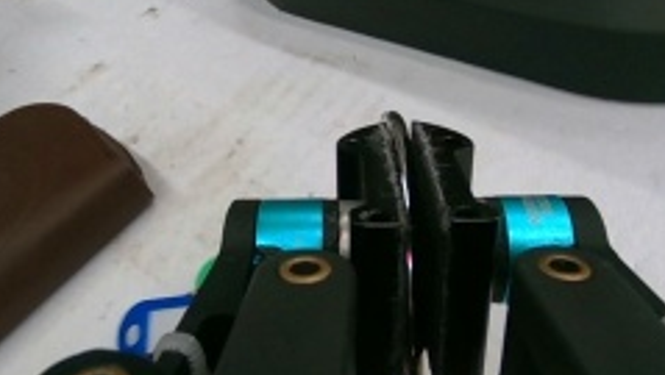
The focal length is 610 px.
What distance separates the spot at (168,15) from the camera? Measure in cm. 34.4
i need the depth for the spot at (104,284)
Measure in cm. 22.0
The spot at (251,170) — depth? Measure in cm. 23.8
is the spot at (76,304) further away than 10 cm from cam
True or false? True.
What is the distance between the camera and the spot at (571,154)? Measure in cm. 19.9
